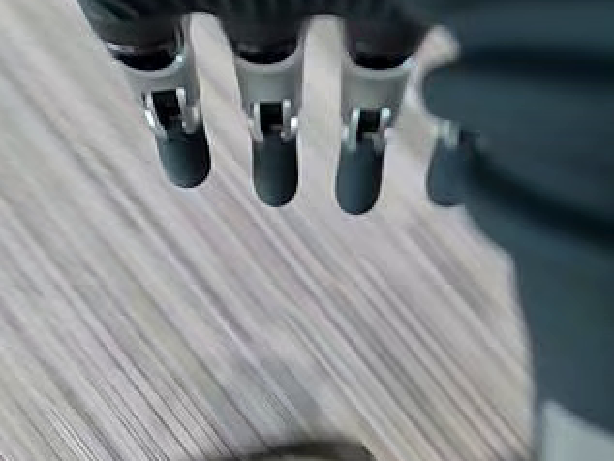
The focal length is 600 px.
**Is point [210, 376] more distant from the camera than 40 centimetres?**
Yes

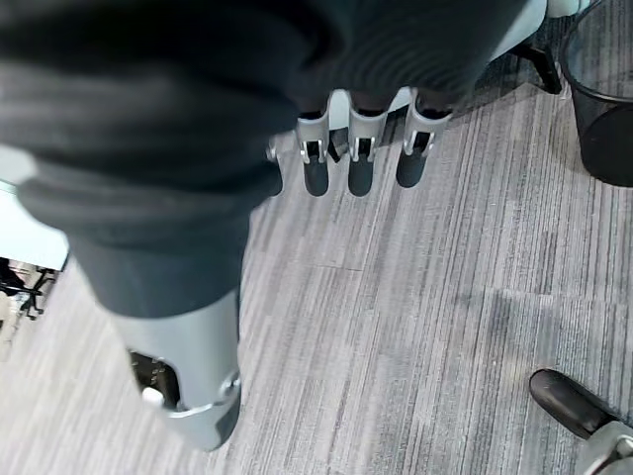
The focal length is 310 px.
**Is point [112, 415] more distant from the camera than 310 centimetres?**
No

